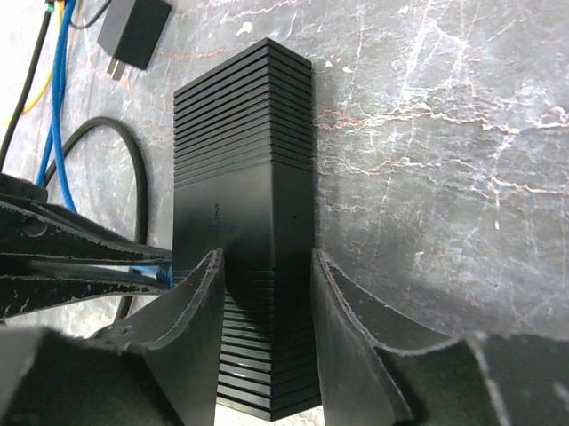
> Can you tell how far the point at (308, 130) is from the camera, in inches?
That's 6.3 inches.
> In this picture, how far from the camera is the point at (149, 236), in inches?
It's 9.5 inches away.
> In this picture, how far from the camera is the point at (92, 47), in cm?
I'd estimate 33.6 centimeters.
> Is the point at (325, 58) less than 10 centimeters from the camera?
No
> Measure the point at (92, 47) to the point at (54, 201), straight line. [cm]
Approximately 14.9 centimeters.
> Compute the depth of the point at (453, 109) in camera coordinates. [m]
Looks like 0.127 meters.
